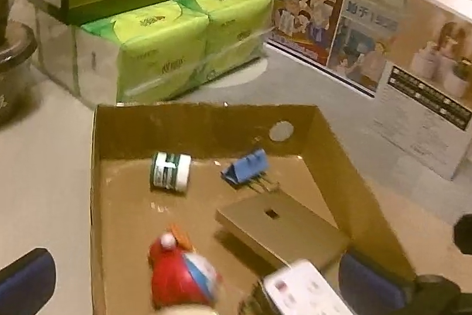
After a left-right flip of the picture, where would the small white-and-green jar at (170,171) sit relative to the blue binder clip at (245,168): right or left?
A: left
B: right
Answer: B
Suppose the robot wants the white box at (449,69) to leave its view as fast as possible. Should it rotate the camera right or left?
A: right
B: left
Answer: B
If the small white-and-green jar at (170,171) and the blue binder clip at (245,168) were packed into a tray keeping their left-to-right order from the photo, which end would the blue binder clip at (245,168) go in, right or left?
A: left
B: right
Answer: B
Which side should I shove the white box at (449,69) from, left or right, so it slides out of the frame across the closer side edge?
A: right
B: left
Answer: B
